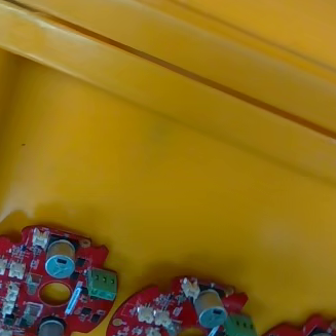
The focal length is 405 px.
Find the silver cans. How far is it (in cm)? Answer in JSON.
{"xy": [61, 252], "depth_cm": 21.8}
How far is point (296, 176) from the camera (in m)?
0.22
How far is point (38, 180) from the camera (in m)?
0.23
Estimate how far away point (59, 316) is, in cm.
25.7
